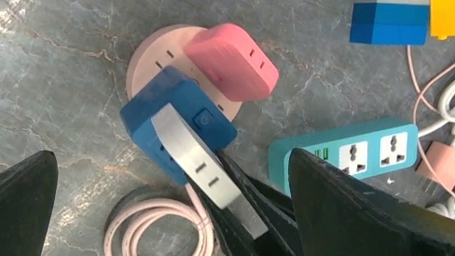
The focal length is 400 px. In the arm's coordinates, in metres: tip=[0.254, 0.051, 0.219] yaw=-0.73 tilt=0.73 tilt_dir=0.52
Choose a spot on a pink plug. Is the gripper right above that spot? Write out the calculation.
Pink plug: pixel (223, 49)
Where the gripper would land: (105, 84)
Gap right in the image ~ 0.078 m
Gap up in the image ~ 0.032 m
Image right, in the arm's axes = (cos(yaw), sin(yaw)) = (cos(-0.73), sin(-0.73)) = (0.745, -0.667)
Image up, in the arm's axes = (-sin(yaw), cos(yaw)) = (0.667, 0.745)
Move = gap right * image right + gap up * image up = 0.078 * (0.745, -0.667) + 0.032 * (0.667, 0.745) = (0.079, -0.028) m
New position = tip + move = (0.254, 0.051) + (0.079, -0.028) = (0.333, 0.023) m
Distance to move = sqrt(0.079**2 + (-0.028)**2) = 0.084 m
Lined up (within 0.02 m)? 0.084 >= 0.02, so no
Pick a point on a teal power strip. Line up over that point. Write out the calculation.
Teal power strip: pixel (368, 149)
Where the gripper would land: (105, 84)
Gap right in the image ~ 0.257 m
Gap up in the image ~ -0.074 m
Image right, in the arm's axes = (cos(yaw), sin(yaw)) = (cos(-0.73), sin(-0.73)) = (0.745, -0.667)
Image up, in the arm's axes = (-sin(yaw), cos(yaw)) = (0.667, 0.745)
Move = gap right * image right + gap up * image up = 0.257 * (0.745, -0.667) + (-0.074) * (0.667, 0.745) = (0.142, -0.227) m
New position = tip + move = (0.254, 0.051) + (0.142, -0.227) = (0.396, -0.176) m
Distance to move = sqrt(0.142**2 + (-0.227)**2) = 0.268 m
Already lined up (within 0.02 m)? 0.268 >= 0.02, so no
